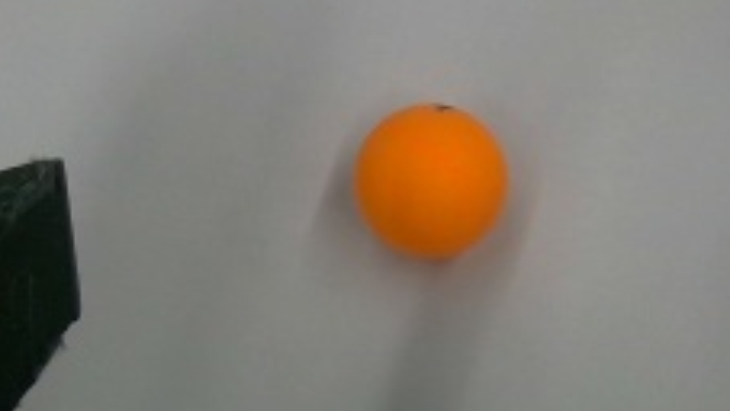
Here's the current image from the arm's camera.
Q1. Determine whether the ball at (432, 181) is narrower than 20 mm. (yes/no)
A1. No

